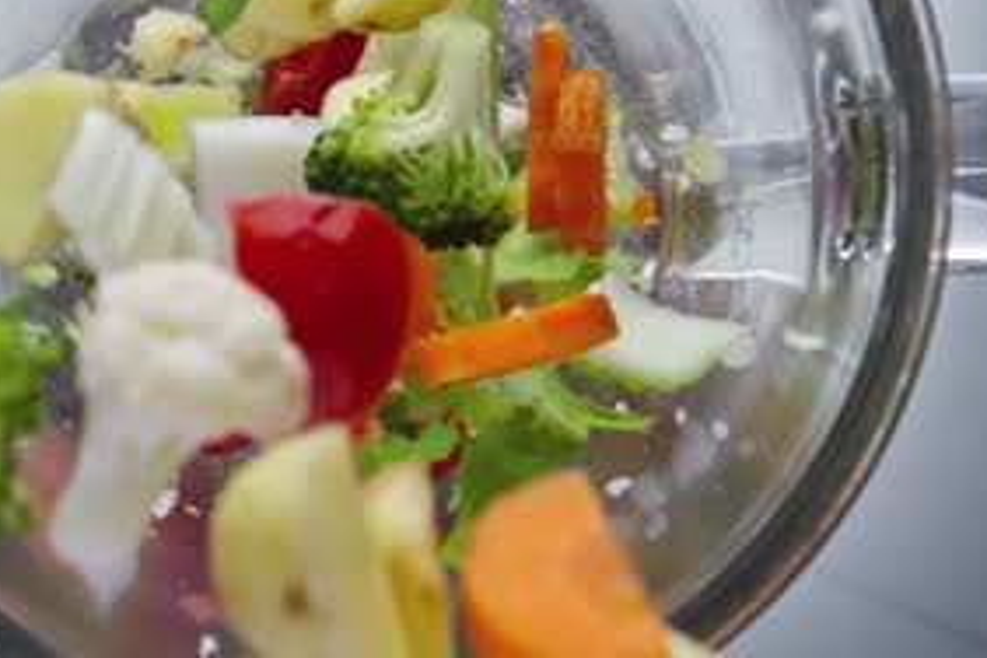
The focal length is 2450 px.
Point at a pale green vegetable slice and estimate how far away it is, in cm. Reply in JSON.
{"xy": [15, 162], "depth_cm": 36.4}
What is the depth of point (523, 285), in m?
0.380
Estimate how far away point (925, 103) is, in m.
0.362
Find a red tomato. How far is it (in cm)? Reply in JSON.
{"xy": [330, 292], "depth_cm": 33.9}
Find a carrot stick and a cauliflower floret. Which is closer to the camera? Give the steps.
Carrot stick: pixel (544, 127), depth ≈ 37.6 cm
Cauliflower floret: pixel (166, 400), depth ≈ 31.5 cm
Comparison: 31.5 < 37.6
Answer: cauliflower floret
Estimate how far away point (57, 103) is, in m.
0.363
